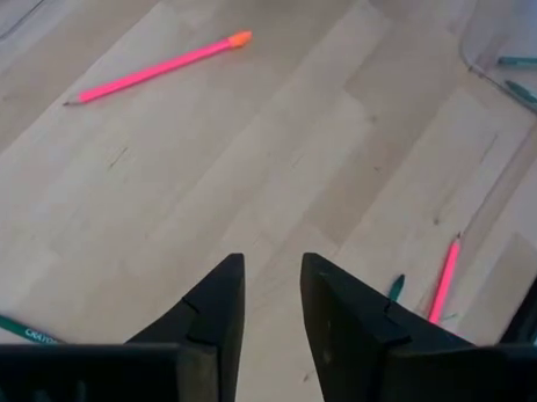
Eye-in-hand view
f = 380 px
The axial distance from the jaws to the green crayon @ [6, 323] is 153 millimetres.
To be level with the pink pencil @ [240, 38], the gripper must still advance 304 millimetres.
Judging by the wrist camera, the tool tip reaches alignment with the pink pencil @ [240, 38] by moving up.
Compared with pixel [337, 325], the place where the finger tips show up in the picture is higher.
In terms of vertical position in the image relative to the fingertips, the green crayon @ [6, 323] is further down.
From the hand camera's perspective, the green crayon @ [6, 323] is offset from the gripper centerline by 131 millimetres down.
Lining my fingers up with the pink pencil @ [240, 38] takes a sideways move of 8 millimetres left.
